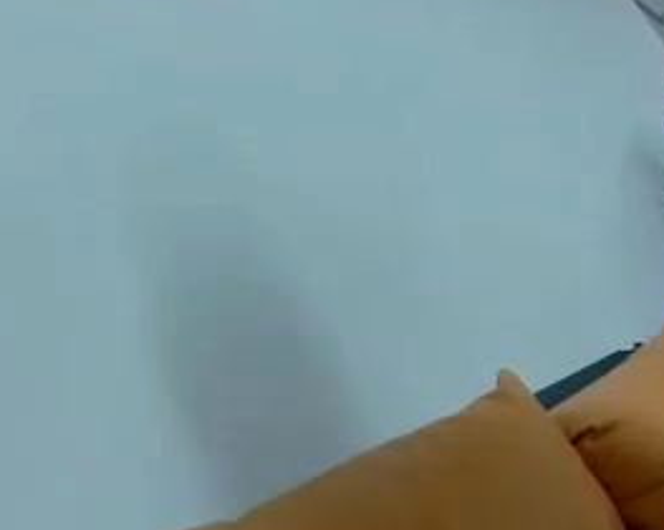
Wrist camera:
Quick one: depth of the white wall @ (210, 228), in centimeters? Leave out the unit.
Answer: 52.5
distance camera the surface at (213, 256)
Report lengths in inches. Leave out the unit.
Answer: 20.2
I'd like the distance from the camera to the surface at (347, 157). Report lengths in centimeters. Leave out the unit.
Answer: 64.2
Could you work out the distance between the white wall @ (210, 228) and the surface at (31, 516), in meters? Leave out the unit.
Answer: 0.466
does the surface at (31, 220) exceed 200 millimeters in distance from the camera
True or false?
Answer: True
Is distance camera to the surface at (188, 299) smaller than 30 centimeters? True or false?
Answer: False
